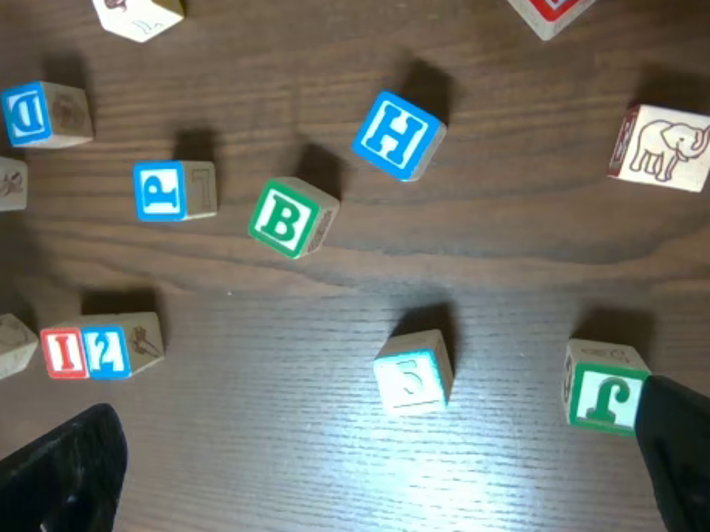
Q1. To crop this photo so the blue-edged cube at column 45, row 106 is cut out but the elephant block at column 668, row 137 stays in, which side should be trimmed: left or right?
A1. left

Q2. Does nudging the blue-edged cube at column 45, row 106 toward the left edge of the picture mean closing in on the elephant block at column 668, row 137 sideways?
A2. no

